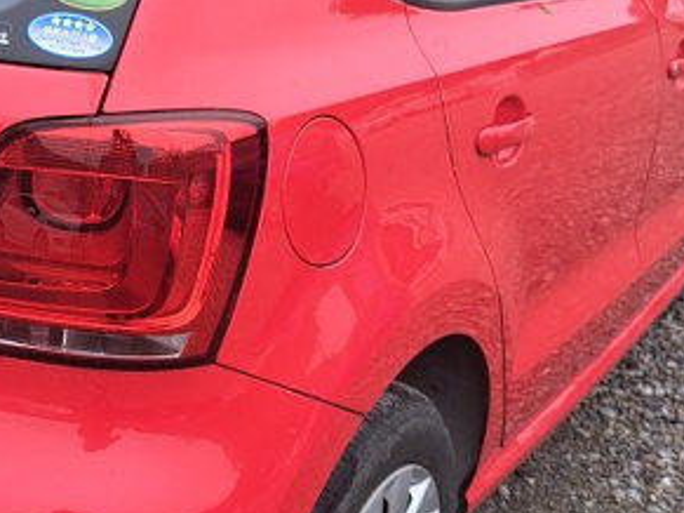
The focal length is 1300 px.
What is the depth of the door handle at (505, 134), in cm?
167.5
